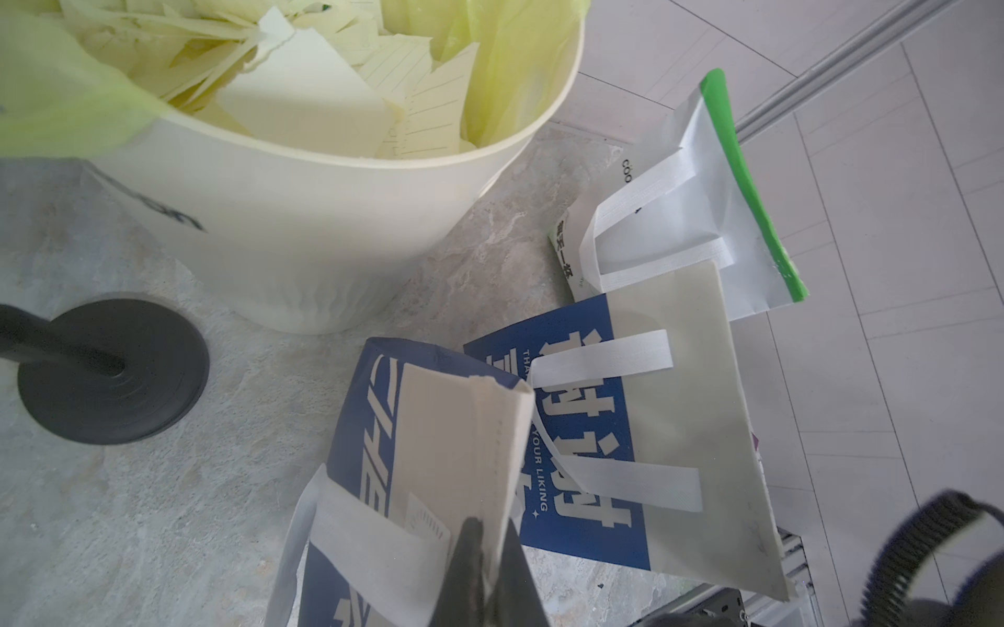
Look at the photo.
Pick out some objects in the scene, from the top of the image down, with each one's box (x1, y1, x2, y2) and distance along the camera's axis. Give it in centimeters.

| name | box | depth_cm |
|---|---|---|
| white trash bin | [91, 25, 584, 334] | 13.9 |
| white and green bag | [550, 69, 807, 320] | 32.8 |
| black round stand | [0, 299, 209, 445] | 27.1 |

